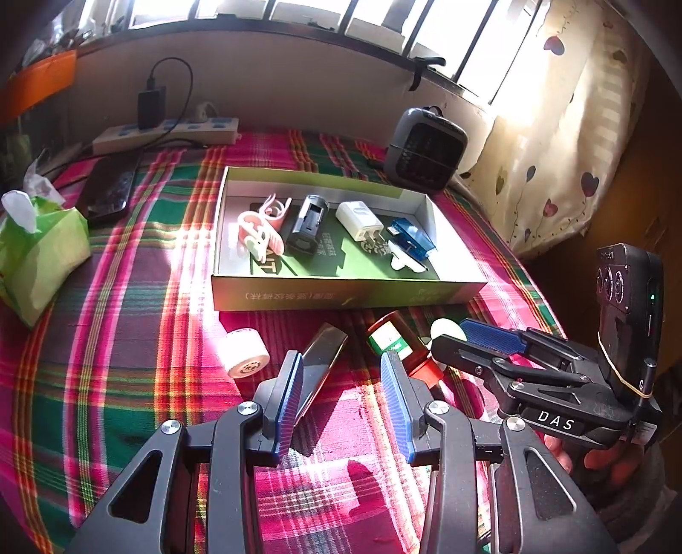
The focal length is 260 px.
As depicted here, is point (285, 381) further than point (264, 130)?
No

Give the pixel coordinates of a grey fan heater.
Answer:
(425, 149)

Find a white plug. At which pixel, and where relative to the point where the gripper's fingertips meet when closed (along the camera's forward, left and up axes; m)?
(360,217), offset (0.117, -0.020, 0.105)

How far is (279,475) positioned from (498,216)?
65.7 cm

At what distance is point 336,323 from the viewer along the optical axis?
0.620 ft

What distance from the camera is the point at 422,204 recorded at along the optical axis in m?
0.313

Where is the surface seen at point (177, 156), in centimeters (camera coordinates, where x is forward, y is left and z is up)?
(27.2, 22.0, 18.1)

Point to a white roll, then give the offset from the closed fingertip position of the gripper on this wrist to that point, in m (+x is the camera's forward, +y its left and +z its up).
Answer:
(243, 352), offset (-0.002, 0.050, 0.002)

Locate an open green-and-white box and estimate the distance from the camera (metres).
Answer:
(341,294), 0.180 metres

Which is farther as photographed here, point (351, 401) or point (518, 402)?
point (351, 401)

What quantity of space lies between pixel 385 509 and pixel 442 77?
0.681m

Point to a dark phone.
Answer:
[108,194]

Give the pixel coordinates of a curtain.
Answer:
[553,128]

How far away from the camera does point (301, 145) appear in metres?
0.390

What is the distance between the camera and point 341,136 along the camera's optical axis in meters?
0.471

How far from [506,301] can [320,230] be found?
9.51 inches

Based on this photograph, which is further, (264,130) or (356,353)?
(264,130)

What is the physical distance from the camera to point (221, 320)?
16.1 cm

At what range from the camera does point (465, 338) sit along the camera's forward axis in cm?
17.8

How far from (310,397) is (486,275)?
280mm

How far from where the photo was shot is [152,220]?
0.190 metres

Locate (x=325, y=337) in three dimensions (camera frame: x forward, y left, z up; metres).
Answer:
(0.168, 0.010, -0.031)

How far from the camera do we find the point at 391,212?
31.4 cm
